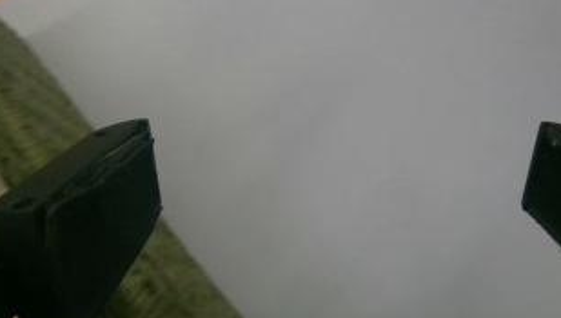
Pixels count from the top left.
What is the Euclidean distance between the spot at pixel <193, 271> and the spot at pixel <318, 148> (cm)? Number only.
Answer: 11.1
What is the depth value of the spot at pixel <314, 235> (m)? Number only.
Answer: 0.252
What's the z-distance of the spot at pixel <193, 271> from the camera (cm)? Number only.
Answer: 23.0
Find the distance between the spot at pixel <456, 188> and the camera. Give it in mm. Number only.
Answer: 255
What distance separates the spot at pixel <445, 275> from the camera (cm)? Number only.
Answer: 23.9
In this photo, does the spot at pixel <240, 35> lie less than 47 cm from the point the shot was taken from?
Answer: yes
